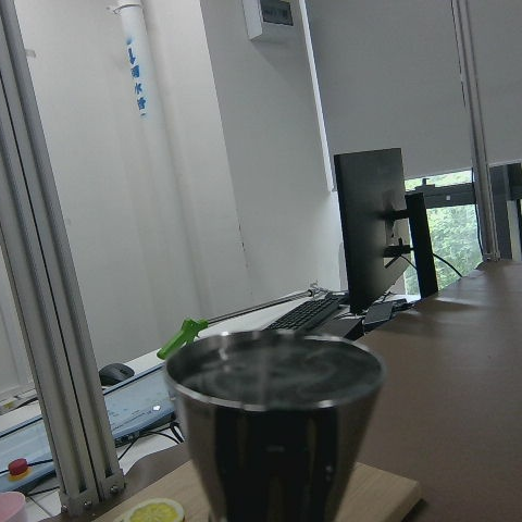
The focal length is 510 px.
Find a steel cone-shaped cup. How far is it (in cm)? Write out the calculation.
Location: (277, 457)
Endpoints: (181, 426), (364, 426)
Apparent size = 364 − 181 = 183 px
Real size ≈ 3.8 cm
Depth = focal length × real size ÷ apparent size = 510 × 3.8 ÷ 183 = 10.6 cm
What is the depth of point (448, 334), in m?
0.892
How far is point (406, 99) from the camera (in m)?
2.616
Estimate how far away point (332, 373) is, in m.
0.130
